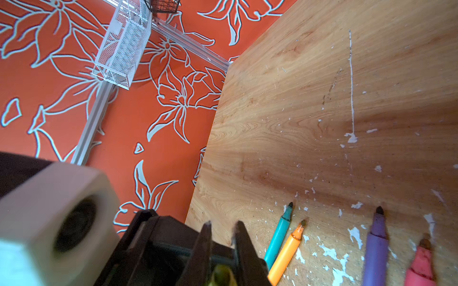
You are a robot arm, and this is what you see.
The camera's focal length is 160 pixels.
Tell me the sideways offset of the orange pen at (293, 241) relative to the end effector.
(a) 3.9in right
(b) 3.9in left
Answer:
a
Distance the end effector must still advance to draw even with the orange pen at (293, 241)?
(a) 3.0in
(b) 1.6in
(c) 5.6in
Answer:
a
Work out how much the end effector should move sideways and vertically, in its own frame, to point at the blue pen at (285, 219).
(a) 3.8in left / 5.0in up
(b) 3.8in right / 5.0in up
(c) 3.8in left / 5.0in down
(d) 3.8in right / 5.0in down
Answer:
d
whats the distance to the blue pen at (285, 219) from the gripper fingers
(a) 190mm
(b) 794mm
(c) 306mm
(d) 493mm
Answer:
a
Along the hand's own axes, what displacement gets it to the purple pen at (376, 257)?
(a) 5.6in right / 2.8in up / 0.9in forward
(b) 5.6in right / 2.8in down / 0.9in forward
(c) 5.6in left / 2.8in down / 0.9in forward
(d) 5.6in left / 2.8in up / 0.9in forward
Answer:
b
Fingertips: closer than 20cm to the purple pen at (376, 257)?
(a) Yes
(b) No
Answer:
a
